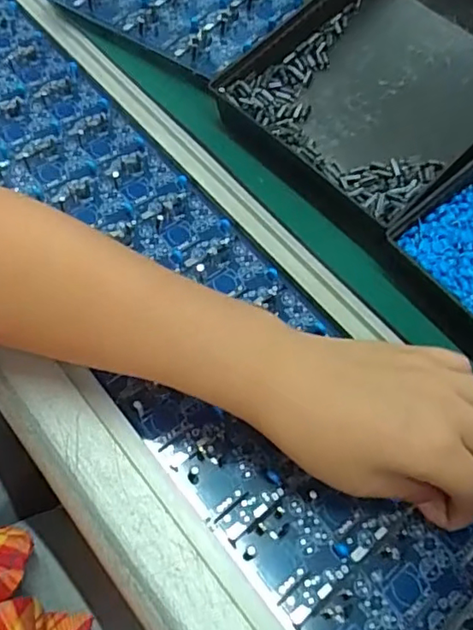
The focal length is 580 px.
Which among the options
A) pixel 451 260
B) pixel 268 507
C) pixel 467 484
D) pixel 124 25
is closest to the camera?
pixel 467 484

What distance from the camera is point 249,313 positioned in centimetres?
29.5

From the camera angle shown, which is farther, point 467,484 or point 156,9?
point 156,9

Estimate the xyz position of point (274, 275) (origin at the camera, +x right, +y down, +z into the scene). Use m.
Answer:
(0.026, -0.027, 0.386)

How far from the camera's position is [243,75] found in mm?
413

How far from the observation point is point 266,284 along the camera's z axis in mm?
384

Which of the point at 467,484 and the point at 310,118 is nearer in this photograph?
the point at 467,484

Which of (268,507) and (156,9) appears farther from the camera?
(156,9)

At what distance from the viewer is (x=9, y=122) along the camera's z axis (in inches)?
17.06

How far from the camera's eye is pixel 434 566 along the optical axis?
1.018 ft

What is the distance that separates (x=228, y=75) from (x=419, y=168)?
15.0 centimetres

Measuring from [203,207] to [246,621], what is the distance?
0.257 meters

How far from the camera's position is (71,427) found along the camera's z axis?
318 millimetres

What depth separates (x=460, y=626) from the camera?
0.297 meters

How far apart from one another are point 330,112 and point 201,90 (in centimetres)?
10.2

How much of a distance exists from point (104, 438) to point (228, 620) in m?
0.108

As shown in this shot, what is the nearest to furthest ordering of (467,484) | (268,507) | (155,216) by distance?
(467,484)
(268,507)
(155,216)

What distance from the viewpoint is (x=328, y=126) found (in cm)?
41.9

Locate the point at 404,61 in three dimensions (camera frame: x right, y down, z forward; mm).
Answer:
(127, -192, 425)

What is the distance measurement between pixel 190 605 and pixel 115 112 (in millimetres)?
343

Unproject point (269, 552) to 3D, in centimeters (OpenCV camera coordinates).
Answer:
(1.7, 12.2, 30.8)

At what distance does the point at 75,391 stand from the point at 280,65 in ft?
0.930

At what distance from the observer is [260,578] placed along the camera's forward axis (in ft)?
0.986
